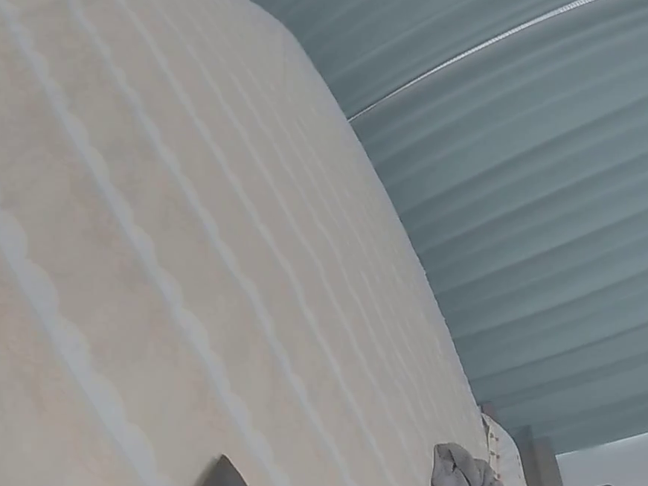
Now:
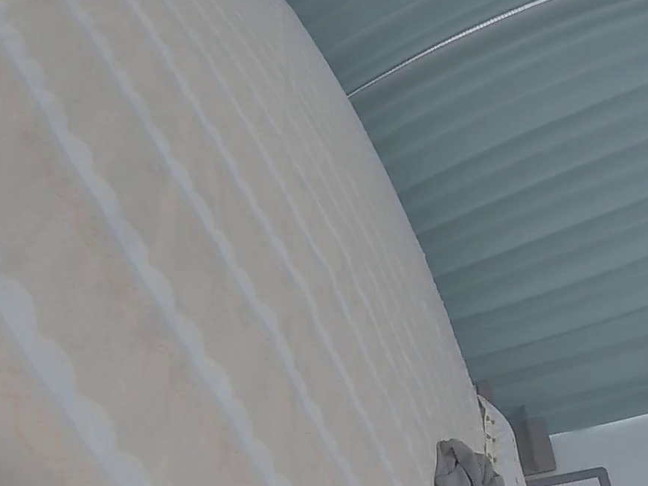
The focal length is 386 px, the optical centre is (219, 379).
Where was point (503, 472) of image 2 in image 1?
[504, 481]
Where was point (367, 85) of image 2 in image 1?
[370, 108]
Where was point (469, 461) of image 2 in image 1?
[468, 464]
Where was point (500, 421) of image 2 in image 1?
[504, 439]
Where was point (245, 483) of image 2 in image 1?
[220, 431]
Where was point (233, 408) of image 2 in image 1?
[209, 358]
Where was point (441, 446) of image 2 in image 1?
[439, 449]
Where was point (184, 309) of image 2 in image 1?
[165, 265]
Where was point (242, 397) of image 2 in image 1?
[219, 350]
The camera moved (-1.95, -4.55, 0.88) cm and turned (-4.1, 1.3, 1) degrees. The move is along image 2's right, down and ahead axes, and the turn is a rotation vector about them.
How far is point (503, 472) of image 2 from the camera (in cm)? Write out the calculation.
Same point in image 1: (504, 481)
Lens distortion: too large to triangulate
Depth ≈ 99.3 cm
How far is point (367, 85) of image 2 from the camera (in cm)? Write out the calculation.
Same point in image 1: (370, 108)
Lens distortion: too large to triangulate
Depth ≈ 116.3 cm
